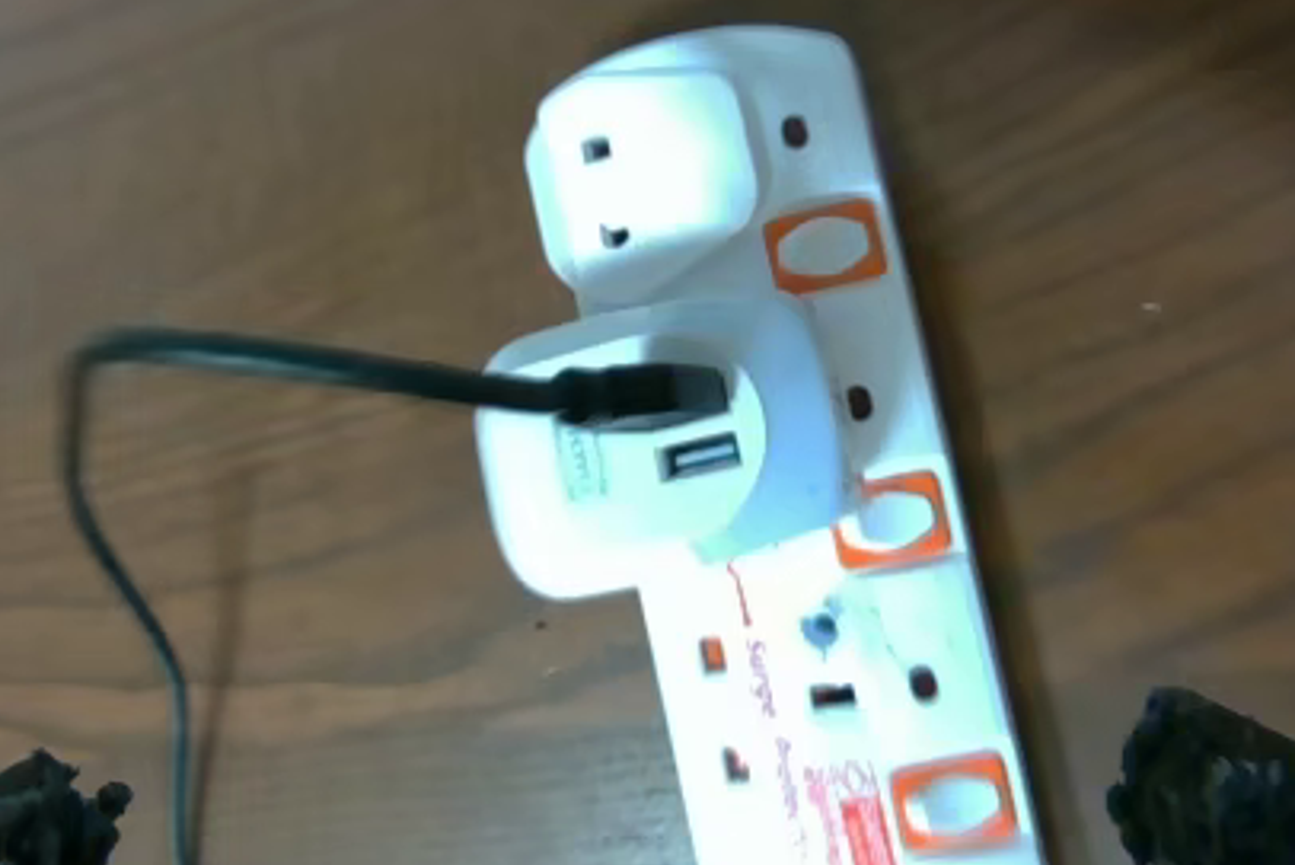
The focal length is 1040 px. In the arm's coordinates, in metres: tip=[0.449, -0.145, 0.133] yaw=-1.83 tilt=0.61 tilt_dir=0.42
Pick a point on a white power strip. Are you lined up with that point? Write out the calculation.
White power strip: at (846, 754)
Spot straight below the gripper: (806, 634)
Error right in the image ≈ 0.007 m
Error up in the image ≈ -0.023 m
Image right, in the arm's axes = (cos(yaw), sin(yaw)) = (cos(-1.83), sin(-1.83)) = (-0.256, -0.967)
Image up, in the arm's axes = (-sin(yaw), cos(yaw)) = (0.967, -0.256)
Move = error right * image right + error up * image up = 0.007 * (-0.256, -0.967) + (-0.023) * (0.967, -0.256) = (-0.024, -0.001) m
Goal = tip + move = (0.449, -0.145) + (-0.024, -0.001) = (0.425, -0.146) m
Length of the move = sqrt((-0.024)^2 + (-0.001)^2) = 0.024 m
Lined up (within 0.02 m)? 0.024 >= 0.02, so no
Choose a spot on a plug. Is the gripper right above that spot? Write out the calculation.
Plug: at (620, 502)
Spot straight below the gripper: (806, 634)
Error right in the image ≈ -0.027 m
Error up in the image ≈ 0.026 m
Image right, in the arm's axes = (cos(yaw), sin(yaw)) = (cos(-1.83), sin(-1.83)) = (-0.256, -0.967)
Image up, in the arm's axes = (-sin(yaw), cos(yaw)) = (0.967, -0.256)
Move = error right * image right + error up * image up = -0.027 * (-0.256, -0.967) + 0.026 * (0.967, -0.256) = (0.032, 0.019) m
Goal = tip + move = (0.449, -0.145) + (0.032, 0.019) = (0.481, -0.126) m
Length of the move = sqrt(0.032^2 + 0.019^2) = 0.037 m
Lined up (within 0.02 m)? 0.037 >= 0.02, so no
